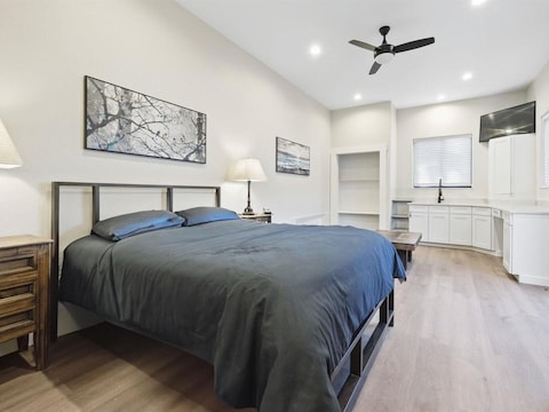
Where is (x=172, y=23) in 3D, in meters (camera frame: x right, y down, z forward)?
(-1.01, -1.83, 2.84)

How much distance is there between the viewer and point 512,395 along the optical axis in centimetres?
131

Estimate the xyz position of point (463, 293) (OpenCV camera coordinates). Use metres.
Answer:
(2.01, 0.92, 2.70)

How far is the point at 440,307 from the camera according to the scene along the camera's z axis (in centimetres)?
241

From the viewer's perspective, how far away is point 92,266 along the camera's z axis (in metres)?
1.79

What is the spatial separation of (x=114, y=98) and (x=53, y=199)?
93 cm

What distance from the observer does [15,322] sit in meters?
1.60

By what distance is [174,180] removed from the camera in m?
2.88

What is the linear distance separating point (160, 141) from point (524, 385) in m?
3.22

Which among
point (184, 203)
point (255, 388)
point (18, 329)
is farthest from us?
point (184, 203)

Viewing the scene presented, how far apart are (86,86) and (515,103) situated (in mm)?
6335

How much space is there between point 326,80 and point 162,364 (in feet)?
14.7

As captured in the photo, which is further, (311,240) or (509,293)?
(509,293)

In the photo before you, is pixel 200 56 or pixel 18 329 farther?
pixel 200 56

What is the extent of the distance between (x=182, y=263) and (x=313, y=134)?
4634 millimetres

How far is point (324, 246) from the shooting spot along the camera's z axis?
151 cm

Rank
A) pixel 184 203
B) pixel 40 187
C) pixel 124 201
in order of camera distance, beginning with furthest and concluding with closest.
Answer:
pixel 184 203 → pixel 124 201 → pixel 40 187

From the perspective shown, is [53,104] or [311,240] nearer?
[311,240]

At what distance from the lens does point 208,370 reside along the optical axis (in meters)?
1.66

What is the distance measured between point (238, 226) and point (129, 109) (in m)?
1.39

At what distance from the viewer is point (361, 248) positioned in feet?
5.26

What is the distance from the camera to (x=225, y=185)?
353cm

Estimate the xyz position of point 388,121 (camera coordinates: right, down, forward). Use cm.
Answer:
(232, -169, 529)
